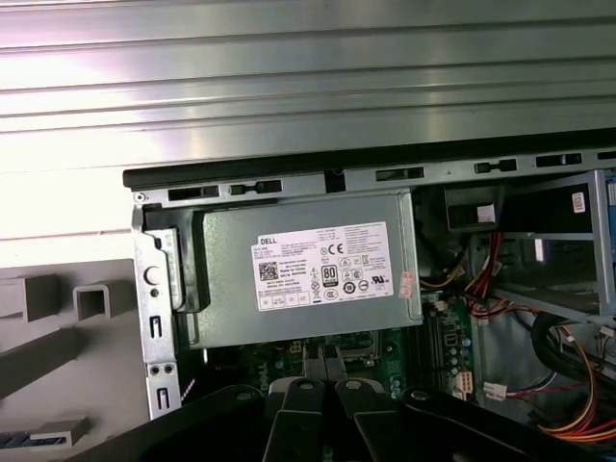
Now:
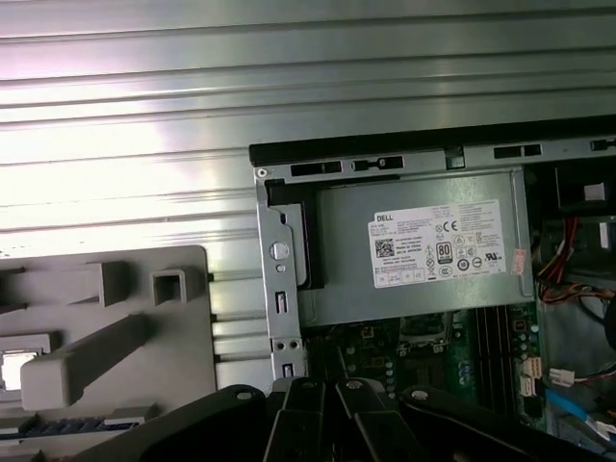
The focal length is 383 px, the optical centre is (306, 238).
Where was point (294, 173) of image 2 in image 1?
[171, 198]
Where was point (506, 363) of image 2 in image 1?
[438, 377]
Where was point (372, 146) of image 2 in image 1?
[249, 170]
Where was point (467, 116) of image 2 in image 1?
[401, 129]
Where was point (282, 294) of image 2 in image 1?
[157, 318]
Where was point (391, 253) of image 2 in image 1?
[275, 276]
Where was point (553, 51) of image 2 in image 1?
[488, 64]
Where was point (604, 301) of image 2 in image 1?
[534, 315]
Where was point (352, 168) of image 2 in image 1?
[230, 192]
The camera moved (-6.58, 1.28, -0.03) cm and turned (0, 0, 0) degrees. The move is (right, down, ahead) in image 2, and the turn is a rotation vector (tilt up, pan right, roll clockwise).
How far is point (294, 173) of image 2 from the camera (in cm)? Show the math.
Match in image 1: (171, 198)
Lens distortion: small
Without the rotation = (171, 198) rotated by (0, 0, 0) degrees = (171, 198)
Parallax in x = 171 - 294 = -123 px
Pixels from centre = 171 - 306 = -135 px
Depth = (focal length * move right - pixels from centre * move ahead) / parallax = (383 * (-6.58) - (-135) * (-0.03)) / (-123) = (-2520.14 - 4.05) / (-123) = -2524.19 / (-123) = 20.5 cm
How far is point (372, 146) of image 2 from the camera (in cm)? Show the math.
Match in image 1: (249, 170)
Lens distortion: small
Without the rotation = (249, 170) rotated by (0, 0, 0) degrees = (249, 170)
Parallax in x = 249 - 372 = -123 px
Pixels from centre = 249 - 306 = -57 px
Depth = (focal length * move right - pixels from centre * move ahead) / parallax = (383 * (-6.58) - (-57) * (-0.03)) / (-123) = (-2520.14 - 1.71) / (-123) = -2521.85 / (-123) = 20.5 cm
